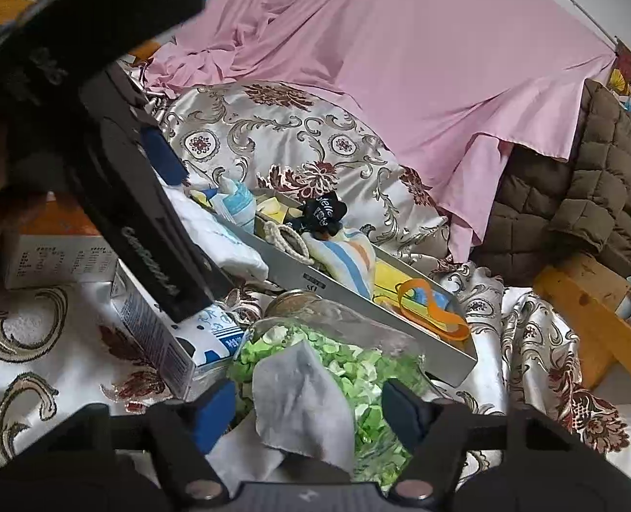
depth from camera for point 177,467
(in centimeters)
5.5cm

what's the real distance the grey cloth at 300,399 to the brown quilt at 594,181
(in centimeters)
79.3cm

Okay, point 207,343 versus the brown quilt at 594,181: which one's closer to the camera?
point 207,343

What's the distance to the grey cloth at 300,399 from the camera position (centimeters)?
15.2cm

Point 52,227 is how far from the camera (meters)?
0.177m

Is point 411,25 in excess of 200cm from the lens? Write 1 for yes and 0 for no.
0

